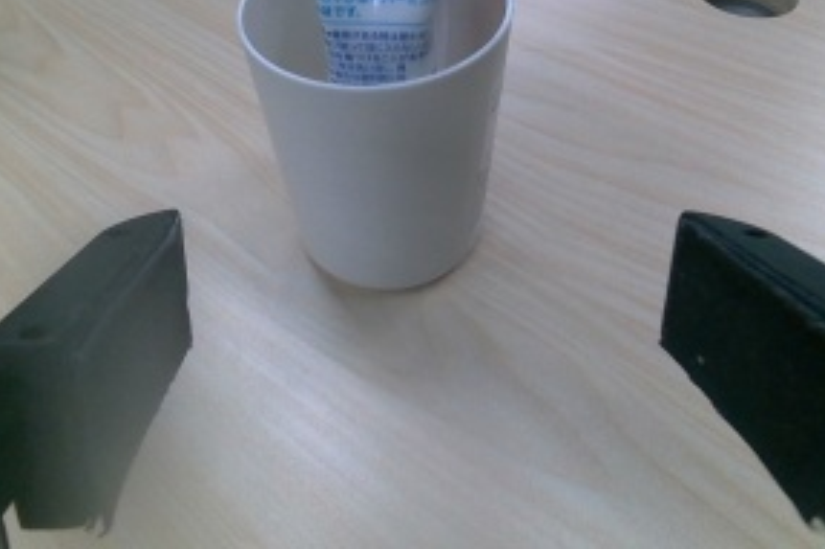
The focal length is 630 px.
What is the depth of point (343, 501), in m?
0.180
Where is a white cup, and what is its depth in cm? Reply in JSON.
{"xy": [380, 148], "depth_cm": 16.2}
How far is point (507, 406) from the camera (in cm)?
19.4
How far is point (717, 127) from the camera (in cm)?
26.7
